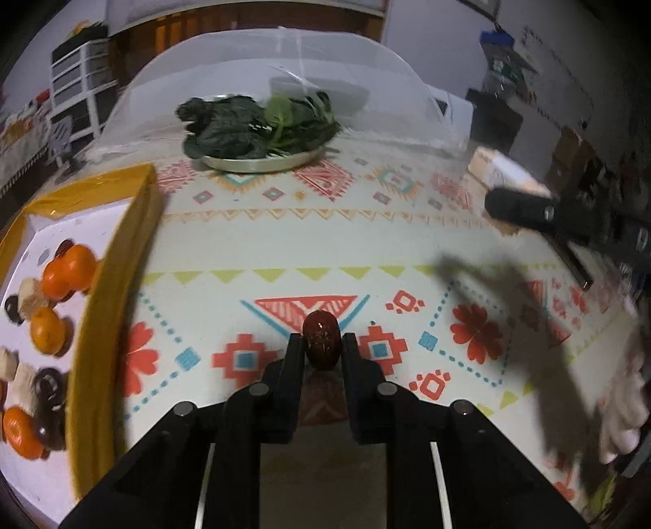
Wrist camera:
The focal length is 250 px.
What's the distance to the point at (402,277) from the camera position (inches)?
7.2 in
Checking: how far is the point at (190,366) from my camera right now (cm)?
11.9 cm
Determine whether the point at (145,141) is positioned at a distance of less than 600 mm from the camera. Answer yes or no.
Yes
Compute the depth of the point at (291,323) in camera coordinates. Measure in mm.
147 mm
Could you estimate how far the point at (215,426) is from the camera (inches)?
2.6 in
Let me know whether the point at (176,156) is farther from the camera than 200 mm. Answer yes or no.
Yes
